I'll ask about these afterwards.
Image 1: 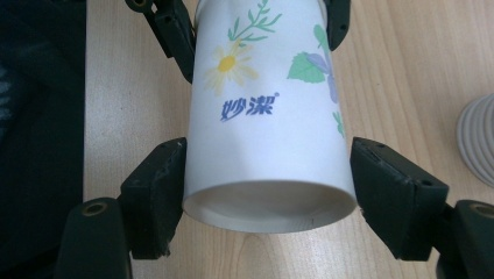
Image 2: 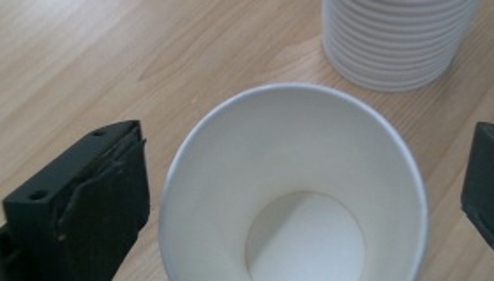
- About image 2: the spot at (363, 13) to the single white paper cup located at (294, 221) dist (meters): 0.097
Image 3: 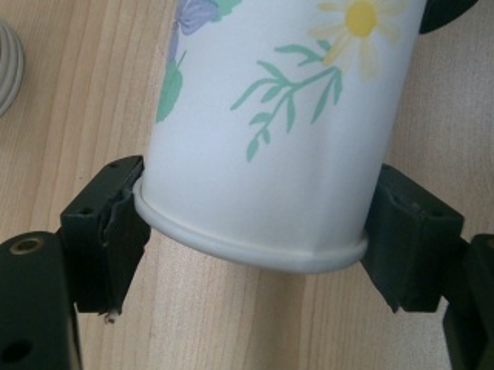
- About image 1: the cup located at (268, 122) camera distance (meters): 0.062
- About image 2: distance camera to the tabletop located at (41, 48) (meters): 0.255
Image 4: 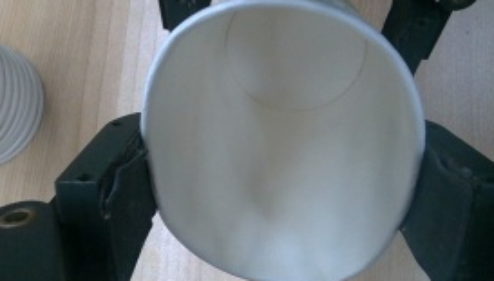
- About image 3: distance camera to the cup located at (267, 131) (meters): 0.064
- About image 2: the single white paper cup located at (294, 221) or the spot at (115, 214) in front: spot at (115, 214)
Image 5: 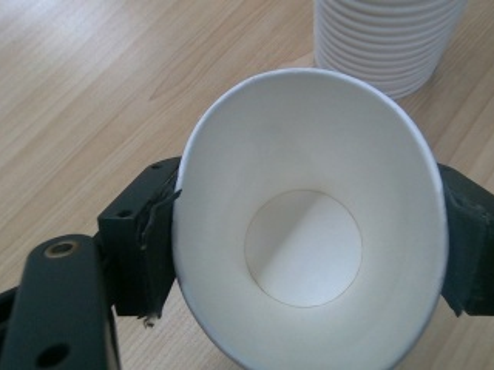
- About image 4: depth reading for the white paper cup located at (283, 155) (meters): 0.128
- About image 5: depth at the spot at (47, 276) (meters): 0.064
